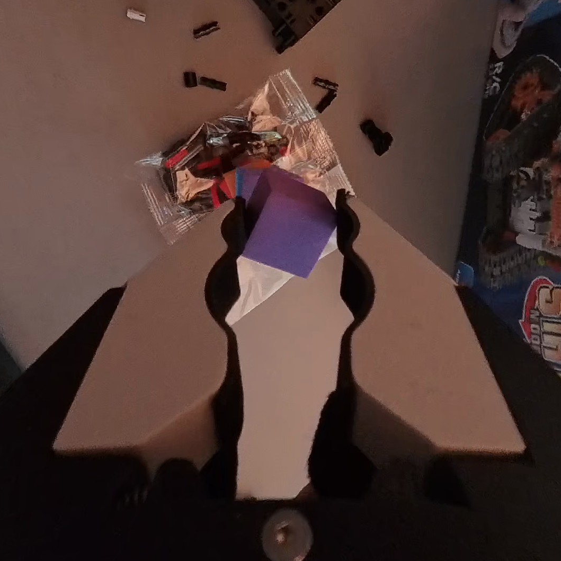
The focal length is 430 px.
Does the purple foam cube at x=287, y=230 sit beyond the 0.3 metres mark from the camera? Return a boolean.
False
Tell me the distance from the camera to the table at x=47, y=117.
0.25 metres.
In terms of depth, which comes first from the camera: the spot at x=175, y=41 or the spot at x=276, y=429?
The spot at x=175, y=41.
